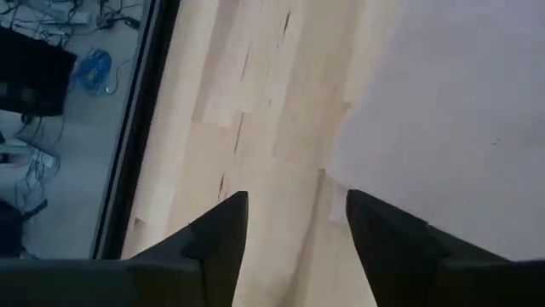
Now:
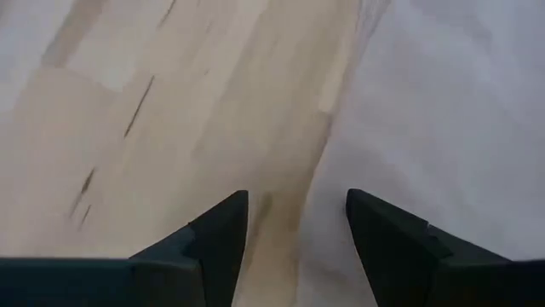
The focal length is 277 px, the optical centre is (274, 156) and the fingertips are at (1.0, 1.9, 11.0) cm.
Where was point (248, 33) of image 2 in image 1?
[290, 68]
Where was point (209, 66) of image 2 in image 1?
[270, 98]
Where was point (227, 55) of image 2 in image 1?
[280, 87]
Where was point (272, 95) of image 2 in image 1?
[311, 103]
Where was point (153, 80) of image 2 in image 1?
[243, 115]
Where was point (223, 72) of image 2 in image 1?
[280, 98]
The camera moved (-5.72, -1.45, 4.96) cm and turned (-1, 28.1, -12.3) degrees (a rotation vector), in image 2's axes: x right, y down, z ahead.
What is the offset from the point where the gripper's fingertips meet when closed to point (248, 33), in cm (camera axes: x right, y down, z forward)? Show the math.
Match in image 1: (290, 68)
Lens distortion: small
Corrected for the turn = (290, 68) rotated by (1, -28.1, 12.3) degrees = (169, 46)
Shift in x = 169 - 248 = -79 px
Pixels from centre = 169 - 274 = -105 px
Depth = (focal length * move right - pixels from centre * move ahead) / shift = (277 * (-5.72) - (-105) * 4.96) / (-79) = (-1584.44 - (-520.8)) / (-79) = -1063.64 / (-79) = 13.5 cm
Right of the camera = (x - centre x) * depth / focal length = (248 - 274) * 13.5 / 277 = -1.3 cm
Down from the camera = (y - centre y) * depth / focal length = (33 - 156) * 13.5 / 277 = -6.0 cm
From the fingertips = (right, down, depth) - fingertips = (-1.3, -6.0, 13.5) - (1.0, 1.9, 11.0) = (-2.3, -7.9, 2.5) cm
Between the fingers? no
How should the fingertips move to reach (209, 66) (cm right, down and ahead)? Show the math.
Match in image 1: (270, 98)
Lens distortion: small
Corrected for the turn = (270, 98) rotated by (1, -28.1, 12.3) degrees = (138, 70)
Shift in x = 138 - 209 = -71 px
Pixels from centre = 138 - 274 = -136 px
Depth = (focal length * move right - pixels from centre * move ahead) / shift = (277 * (-5.72) - (-136) * 4.96) / (-71) = (-1584.44 - (-674.56)) / (-71) = -909.88 / (-71) = 12.8 cm
Right of the camera = (x - centre x) * depth / focal length = (209 - 274) * 12.8 / 277 = -3.0 cm
Down from the camera = (y - centre y) * depth / focal length = (66 - 156) * 12.8 / 277 = -4.2 cm
From the fingertips = (right, down, depth) - fingertips = (-3.0, -4.2, 12.8) - (1.0, 1.9, 11.0) = (-4.0, -6.1, 1.8) cm
Between the fingers? no
